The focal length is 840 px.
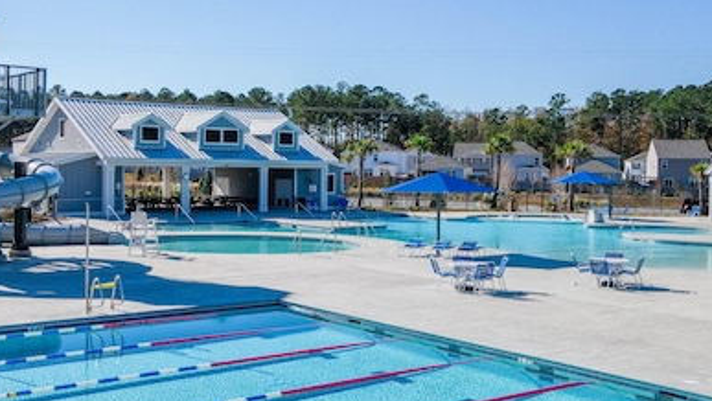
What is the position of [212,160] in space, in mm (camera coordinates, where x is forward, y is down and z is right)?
(39595, -1871, -6791)

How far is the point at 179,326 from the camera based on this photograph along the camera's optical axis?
1450 cm

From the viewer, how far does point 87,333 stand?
13.6 metres

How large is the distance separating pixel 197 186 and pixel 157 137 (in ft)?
55.0

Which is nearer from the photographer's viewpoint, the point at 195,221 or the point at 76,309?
the point at 76,309

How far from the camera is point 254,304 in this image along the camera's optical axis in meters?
15.9

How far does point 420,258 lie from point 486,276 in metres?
6.57

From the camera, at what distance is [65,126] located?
1582 inches

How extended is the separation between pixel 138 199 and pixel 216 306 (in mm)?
26567

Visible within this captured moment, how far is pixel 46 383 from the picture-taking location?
36.3 feet

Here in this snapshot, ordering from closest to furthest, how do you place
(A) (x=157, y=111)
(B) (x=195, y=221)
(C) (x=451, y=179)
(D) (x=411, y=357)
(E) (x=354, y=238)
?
(D) (x=411, y=357) → (C) (x=451, y=179) → (E) (x=354, y=238) → (B) (x=195, y=221) → (A) (x=157, y=111)

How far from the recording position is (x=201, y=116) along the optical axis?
42322 mm

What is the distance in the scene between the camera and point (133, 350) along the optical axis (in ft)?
42.3

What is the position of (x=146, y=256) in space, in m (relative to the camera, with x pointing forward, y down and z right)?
(23.01, 1.54, -5.76)

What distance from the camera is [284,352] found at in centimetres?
1300

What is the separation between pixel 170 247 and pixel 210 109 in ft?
64.9

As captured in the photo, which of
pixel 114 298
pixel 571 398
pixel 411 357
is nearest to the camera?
pixel 571 398

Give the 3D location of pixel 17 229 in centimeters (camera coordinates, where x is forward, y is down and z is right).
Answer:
(2191, 75, -891)

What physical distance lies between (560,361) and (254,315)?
6.25m

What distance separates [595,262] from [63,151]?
28.7 meters

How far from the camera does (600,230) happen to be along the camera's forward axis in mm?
37504

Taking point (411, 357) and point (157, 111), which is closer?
point (411, 357)

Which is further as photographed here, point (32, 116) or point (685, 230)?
point (685, 230)
